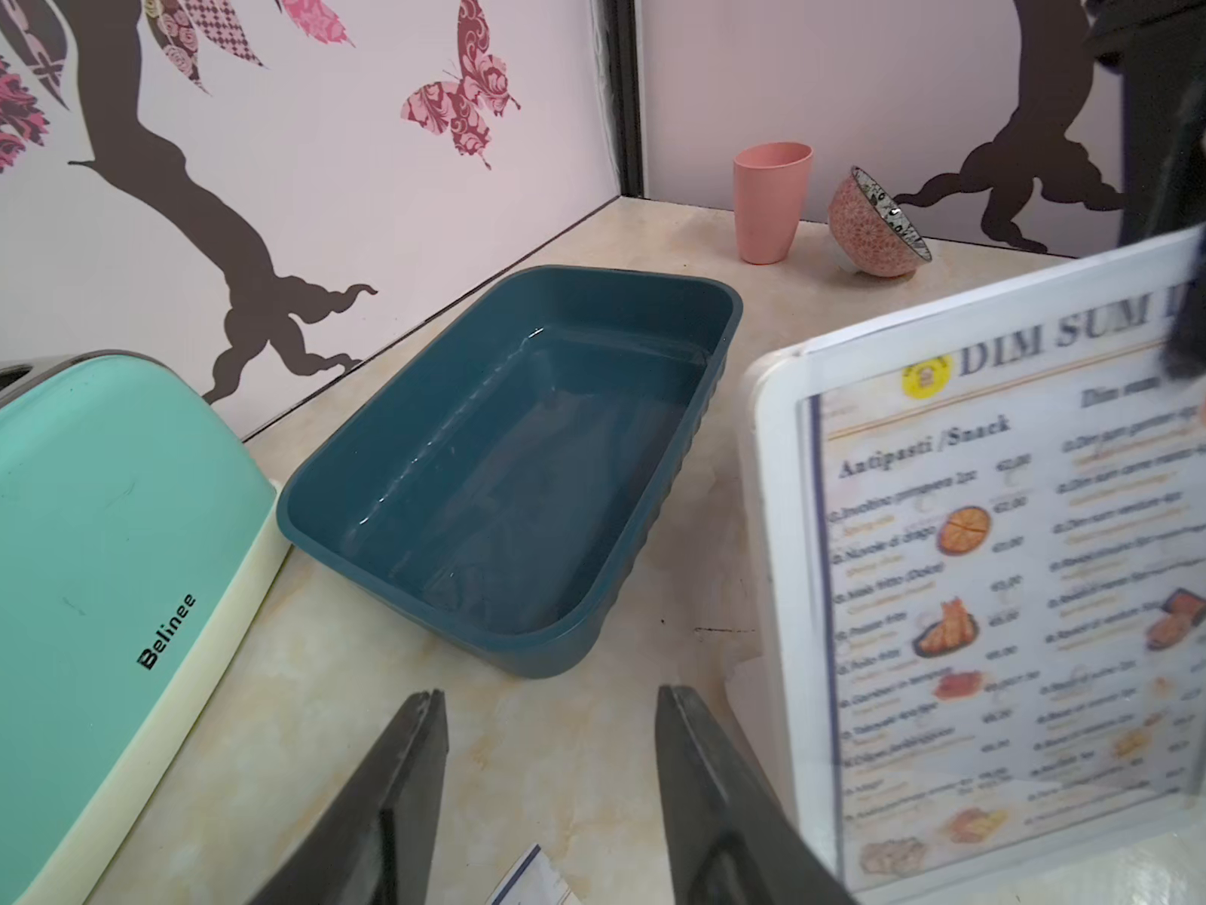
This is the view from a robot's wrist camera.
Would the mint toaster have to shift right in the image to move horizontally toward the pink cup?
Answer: yes
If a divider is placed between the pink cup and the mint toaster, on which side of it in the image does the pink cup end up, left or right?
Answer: right
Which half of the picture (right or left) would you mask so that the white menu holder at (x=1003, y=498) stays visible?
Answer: left
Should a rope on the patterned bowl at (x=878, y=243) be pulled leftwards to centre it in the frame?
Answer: yes
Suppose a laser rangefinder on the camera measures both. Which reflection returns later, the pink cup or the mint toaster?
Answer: the pink cup
